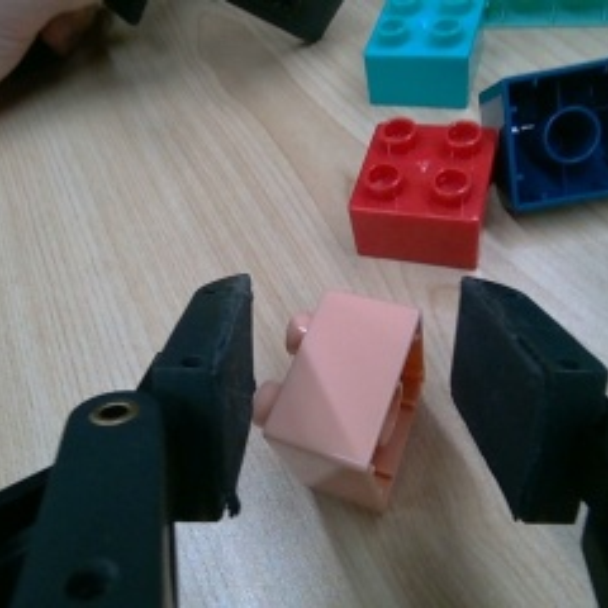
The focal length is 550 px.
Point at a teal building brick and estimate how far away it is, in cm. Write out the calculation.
Pixel: (421, 51)
Edges: (365, 50), (477, 55)
Span in the image = √((477 - 365)² + (55 - 50)²) = 112 px
Real span ≈ 3.3 cm
Depth = focal length × real span / span in the image = 550 × 3.3 / 112 = 16.2 cm
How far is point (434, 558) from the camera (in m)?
0.106
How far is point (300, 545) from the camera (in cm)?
11.2
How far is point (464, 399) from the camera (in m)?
0.108
